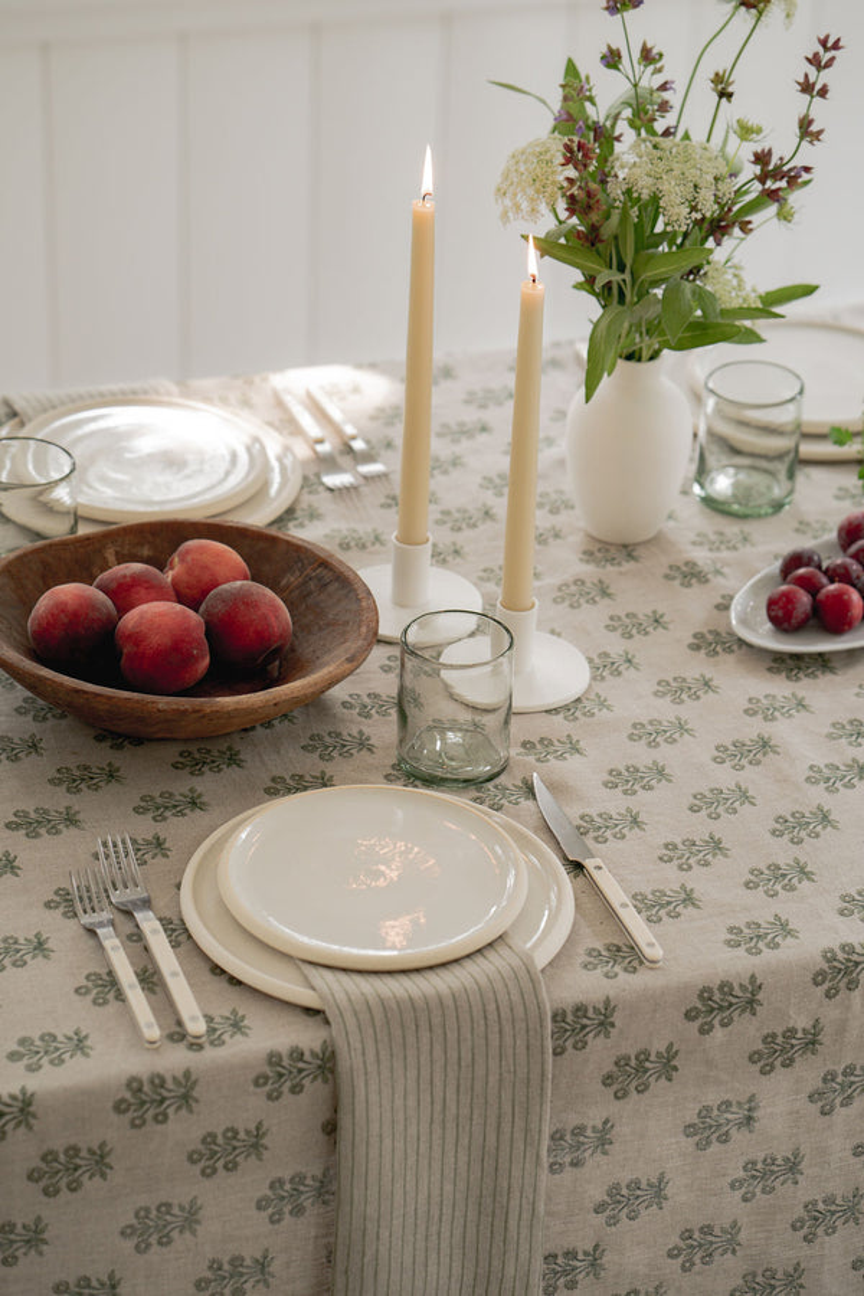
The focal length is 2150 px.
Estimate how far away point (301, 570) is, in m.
1.647
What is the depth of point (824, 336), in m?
2.232
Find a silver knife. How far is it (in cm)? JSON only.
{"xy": [596, 874], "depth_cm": 142.8}
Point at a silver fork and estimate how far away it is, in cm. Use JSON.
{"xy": [150, 926], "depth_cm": 135.2}
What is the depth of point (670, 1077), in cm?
136.8
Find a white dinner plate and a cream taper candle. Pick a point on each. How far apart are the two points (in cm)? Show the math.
White dinner plate: pixel (290, 975), depth: about 132.6 cm
Cream taper candle: pixel (419, 373), depth: about 165.8 cm
Offset across the image: about 42.2 cm
Depth offset = 165.8 - 132.6 = 33.2 cm
Straight-line distance = sqrt(offset across the image^2 + depth offset^2) = sqrt(42.2^2 + 33.2^2) = 53.7 cm
